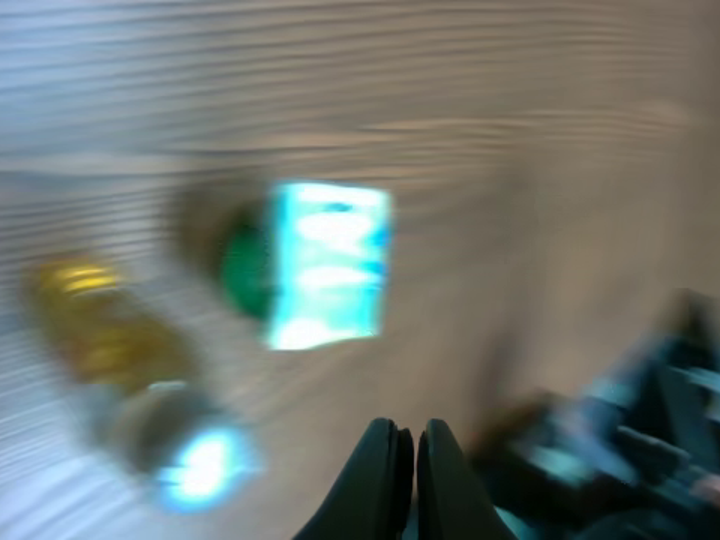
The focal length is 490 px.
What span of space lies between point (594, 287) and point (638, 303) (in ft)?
0.590

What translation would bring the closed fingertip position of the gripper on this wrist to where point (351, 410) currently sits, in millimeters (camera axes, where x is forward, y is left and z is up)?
(316, 14, -84)

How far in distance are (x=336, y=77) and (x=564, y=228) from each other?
1.164ft

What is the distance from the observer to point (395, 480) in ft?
0.261

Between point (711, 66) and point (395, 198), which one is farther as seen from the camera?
point (711, 66)

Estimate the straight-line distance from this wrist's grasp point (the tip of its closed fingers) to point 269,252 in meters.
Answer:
0.139

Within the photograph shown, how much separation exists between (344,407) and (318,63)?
0.860ft

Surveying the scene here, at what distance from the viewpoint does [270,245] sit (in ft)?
0.713

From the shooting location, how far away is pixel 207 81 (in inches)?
10.95

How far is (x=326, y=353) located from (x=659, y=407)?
0.243m

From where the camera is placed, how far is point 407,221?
0.398 metres

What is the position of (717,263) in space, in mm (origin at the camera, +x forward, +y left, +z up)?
(781, -615, 12)

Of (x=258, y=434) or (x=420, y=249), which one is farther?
(x=420, y=249)

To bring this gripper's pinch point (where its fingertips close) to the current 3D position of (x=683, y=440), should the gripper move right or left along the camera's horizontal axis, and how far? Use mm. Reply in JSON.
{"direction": "right", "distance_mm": 211}

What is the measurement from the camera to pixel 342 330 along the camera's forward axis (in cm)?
23.5

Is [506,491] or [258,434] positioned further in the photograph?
[506,491]

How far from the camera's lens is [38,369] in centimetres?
26.3

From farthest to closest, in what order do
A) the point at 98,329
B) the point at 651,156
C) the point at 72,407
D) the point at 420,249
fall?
the point at 651,156, the point at 420,249, the point at 72,407, the point at 98,329

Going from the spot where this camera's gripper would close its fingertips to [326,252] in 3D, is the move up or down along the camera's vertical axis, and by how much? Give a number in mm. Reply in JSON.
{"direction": "up", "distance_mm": 42}

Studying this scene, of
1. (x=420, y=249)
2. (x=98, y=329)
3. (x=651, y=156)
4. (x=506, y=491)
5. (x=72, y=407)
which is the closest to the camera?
(x=98, y=329)

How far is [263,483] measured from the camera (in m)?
0.371

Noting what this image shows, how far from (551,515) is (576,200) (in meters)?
0.345

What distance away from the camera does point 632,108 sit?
0.589 m

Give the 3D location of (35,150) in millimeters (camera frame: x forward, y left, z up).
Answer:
(240, 151, 56)

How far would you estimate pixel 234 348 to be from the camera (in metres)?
0.330

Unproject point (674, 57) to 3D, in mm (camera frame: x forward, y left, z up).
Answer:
(630, -432, 292)

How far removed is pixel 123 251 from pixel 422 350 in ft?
0.883
